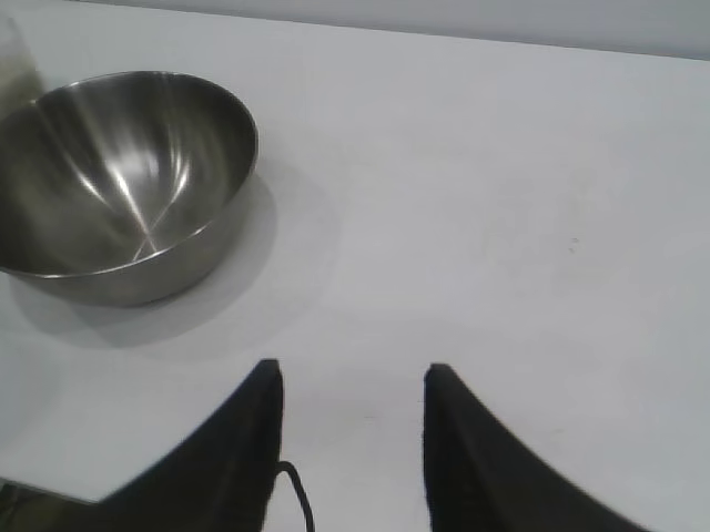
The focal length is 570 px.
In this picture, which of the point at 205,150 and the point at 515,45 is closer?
the point at 205,150

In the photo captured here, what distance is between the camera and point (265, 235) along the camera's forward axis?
0.454 meters

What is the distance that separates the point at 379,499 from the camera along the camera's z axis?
0.321 meters

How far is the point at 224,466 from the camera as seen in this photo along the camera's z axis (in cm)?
7.9

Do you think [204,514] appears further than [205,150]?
No

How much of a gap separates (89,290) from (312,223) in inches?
6.79

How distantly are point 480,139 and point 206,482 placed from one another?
48.3 centimetres

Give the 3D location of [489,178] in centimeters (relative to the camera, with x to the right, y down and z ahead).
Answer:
(11.2, -6.4, 48.6)

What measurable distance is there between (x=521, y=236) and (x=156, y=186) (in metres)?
0.305

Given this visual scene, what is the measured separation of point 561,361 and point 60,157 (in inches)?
15.89

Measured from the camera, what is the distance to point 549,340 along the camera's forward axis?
1.256 ft

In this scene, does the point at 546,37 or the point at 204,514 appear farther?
the point at 546,37

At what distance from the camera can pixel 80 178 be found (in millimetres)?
464

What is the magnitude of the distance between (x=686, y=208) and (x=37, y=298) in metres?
0.501

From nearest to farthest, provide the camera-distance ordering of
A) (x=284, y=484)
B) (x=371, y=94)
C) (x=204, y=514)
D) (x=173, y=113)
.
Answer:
(x=204, y=514) < (x=284, y=484) < (x=173, y=113) < (x=371, y=94)

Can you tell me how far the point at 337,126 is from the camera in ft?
1.767

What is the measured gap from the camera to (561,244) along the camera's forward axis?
1.432ft

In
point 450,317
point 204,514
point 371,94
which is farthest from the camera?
point 371,94

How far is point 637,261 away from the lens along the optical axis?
0.424m

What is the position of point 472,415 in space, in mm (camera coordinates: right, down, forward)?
(19, 28, 98)

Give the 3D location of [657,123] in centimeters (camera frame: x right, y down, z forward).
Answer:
(27.3, -11.9, 52.5)

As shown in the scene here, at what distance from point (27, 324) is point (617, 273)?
424 mm

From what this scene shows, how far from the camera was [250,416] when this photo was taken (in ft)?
0.304
